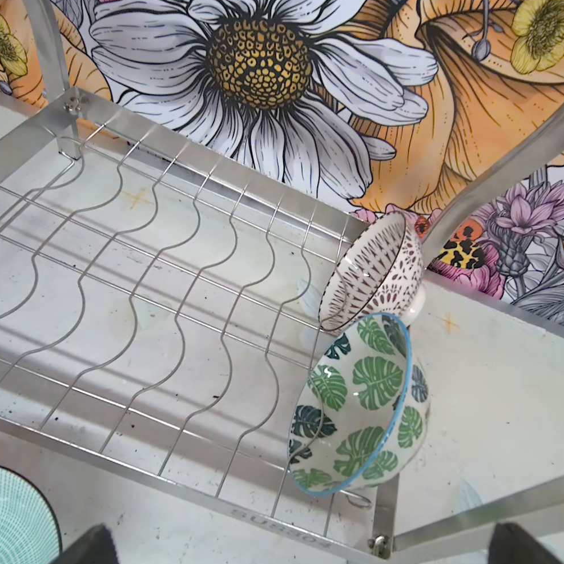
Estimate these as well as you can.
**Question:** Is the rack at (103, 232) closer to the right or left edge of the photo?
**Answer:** left

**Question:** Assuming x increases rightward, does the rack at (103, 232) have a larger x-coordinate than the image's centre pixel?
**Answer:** no

